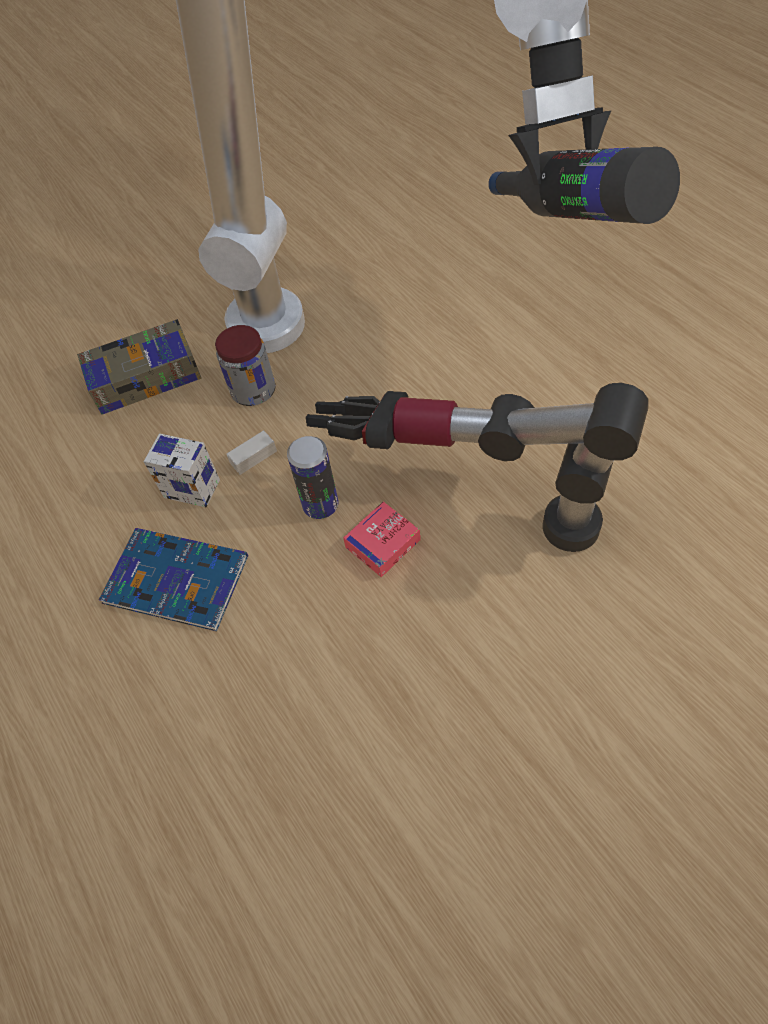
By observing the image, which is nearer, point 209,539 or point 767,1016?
point 767,1016

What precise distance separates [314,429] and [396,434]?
0.22 m

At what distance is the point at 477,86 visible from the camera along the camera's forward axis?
5.543 ft

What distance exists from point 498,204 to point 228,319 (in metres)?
0.56

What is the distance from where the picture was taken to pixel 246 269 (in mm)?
1167

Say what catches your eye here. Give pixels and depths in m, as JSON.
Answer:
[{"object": "bottle", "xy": [597, 184], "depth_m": 0.856}, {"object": "block", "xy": [251, 452], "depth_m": 1.170}]

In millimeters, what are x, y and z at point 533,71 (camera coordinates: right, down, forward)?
(170, -502, 894)

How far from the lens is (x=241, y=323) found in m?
1.31

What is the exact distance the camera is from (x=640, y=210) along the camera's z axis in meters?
0.84

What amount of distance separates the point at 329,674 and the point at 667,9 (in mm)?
1732

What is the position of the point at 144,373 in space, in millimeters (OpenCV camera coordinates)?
(-377, -218, 1236)

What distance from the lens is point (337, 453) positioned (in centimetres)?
119.1

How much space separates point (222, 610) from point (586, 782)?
1.669ft

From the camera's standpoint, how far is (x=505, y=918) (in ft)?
2.76

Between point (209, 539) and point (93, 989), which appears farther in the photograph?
point (209, 539)

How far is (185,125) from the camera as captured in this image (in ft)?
5.55

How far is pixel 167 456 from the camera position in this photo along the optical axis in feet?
3.58

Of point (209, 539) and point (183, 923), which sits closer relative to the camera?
point (183, 923)
